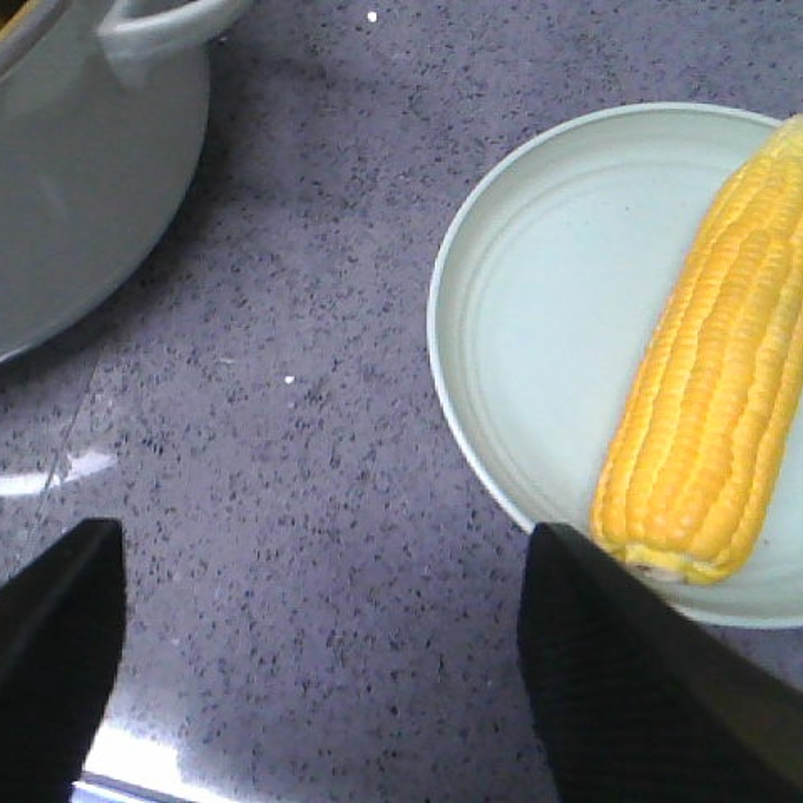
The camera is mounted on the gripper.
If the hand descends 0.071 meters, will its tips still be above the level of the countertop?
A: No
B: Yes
B: Yes
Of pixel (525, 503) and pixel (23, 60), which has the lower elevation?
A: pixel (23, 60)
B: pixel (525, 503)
B: pixel (525, 503)
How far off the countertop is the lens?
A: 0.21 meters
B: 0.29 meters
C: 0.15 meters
B: 0.29 meters
